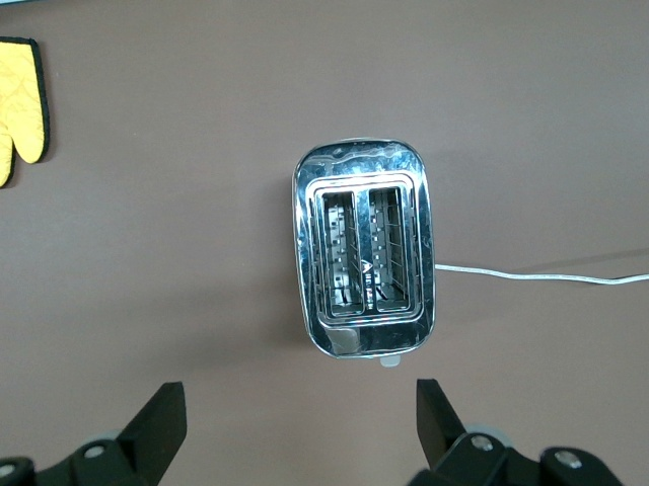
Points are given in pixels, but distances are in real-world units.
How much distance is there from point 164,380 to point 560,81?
0.785 meters

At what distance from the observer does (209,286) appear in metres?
0.622

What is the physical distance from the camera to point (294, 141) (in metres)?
0.608

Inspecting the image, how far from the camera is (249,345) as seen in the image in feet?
2.064

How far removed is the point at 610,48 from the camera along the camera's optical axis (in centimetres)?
60.0

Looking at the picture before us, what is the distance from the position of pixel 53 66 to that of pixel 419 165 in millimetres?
579

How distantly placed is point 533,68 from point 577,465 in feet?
2.161

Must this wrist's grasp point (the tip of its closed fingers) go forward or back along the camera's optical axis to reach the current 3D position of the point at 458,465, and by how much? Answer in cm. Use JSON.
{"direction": "back", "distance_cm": 6.7}

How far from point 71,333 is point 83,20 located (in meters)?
0.489

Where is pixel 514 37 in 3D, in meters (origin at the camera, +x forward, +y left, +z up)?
(0.599, -0.289, 0.319)

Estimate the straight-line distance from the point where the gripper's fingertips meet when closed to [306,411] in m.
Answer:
0.519

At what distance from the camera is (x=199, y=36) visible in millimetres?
596

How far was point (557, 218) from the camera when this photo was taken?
0.618m

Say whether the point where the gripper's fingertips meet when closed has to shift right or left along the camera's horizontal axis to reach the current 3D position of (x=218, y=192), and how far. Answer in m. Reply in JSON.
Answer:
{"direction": "left", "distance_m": 0.158}

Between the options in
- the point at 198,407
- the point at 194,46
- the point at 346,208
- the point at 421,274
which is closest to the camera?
the point at 421,274

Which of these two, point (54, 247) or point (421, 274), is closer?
point (421, 274)

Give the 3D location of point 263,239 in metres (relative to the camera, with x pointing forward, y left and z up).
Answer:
(0.618, 0.100, 0.008)

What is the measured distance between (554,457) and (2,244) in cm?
77.2

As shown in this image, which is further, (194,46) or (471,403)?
(471,403)

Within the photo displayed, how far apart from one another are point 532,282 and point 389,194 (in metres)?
0.328

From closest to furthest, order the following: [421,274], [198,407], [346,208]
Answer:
[421,274] → [346,208] → [198,407]

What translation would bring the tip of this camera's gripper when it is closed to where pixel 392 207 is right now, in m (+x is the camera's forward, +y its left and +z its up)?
(0.297, -0.088, 0.104)

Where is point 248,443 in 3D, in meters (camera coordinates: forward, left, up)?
(0.640, 0.128, -0.328)

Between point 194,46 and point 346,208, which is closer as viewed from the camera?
point 346,208

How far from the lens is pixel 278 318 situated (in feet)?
2.055

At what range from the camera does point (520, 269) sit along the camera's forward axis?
24.54 inches

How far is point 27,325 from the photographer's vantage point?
2.049ft
